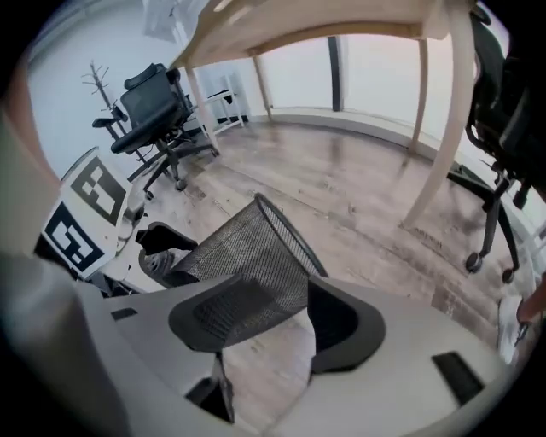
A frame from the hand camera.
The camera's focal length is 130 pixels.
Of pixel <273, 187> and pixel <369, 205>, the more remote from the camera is pixel <273, 187>.
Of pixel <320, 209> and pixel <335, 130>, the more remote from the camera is pixel <335, 130>.
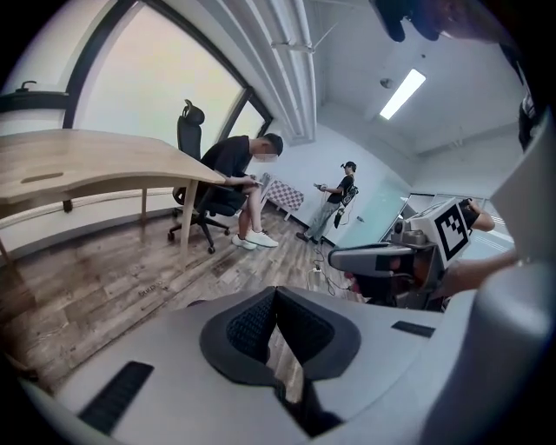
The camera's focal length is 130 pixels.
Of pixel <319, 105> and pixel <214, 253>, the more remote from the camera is pixel <319, 105>.
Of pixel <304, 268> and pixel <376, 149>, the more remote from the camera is pixel <376, 149>.
